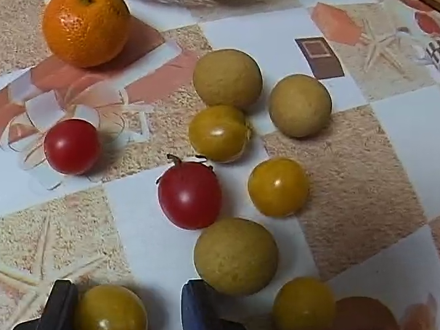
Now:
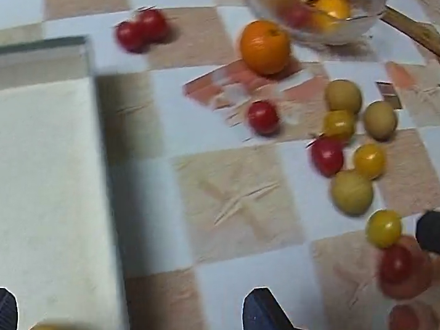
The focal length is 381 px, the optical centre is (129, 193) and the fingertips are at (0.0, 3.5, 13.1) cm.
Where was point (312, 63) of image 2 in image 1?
[183, 28]
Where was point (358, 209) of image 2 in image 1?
[251, 282]
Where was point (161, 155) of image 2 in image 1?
out of view
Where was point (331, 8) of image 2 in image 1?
out of view
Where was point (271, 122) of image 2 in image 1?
[87, 153]
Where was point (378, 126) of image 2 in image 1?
[293, 118]
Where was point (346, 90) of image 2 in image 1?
[227, 70]
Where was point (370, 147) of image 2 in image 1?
[279, 162]
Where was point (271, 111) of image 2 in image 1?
[86, 135]
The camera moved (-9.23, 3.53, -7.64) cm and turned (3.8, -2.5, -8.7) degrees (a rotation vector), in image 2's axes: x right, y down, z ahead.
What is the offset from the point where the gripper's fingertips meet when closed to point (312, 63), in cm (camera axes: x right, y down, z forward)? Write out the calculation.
In image 1: (183, 28)
Lens distortion: too large to triangulate
Depth by eye ≈ 24.6 cm
Right of the camera ≈ 13.5 cm
Down from the camera ≈ -9.6 cm
Offset = (right, down, depth) − fingertips = (13.5, -9.6, 24.6) − (0.0, 3.5, 13.1) = (13.5, -13.1, 11.5) cm
Would the fingertips close on that exact spot? no
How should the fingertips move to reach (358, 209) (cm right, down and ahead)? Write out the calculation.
In image 1: (251, 282)
Lens distortion: large, but it has little effect on this depth
Corrected for the turn = (251, 282) rotated by (-3.8, 2.5, 8.7) degrees = (255, 330)
Parallax in y = 330 − 209 = 121 px
Pixels from centre = 330 − 193 = 137 px
Depth = (focal length × move down − pixels from centre × move ahead) ÷ parallax = (381 × 3.53 − 137 × (-7.64)) ÷ 121 = (1344.93 − (-1046.68)) ÷ 121 = 2391.61 ÷ 121 = 19.8 cm
Right of the camera ≈ 13.7 cm
Down from the camera ≈ 1.0 cm
Offset = (right, down, depth) − fingertips = (13.7, 1.0, 19.8) − (0.0, 3.5, 13.1) = (13.7, -2.5, 6.7) cm
Would the fingertips close on that exact spot? no
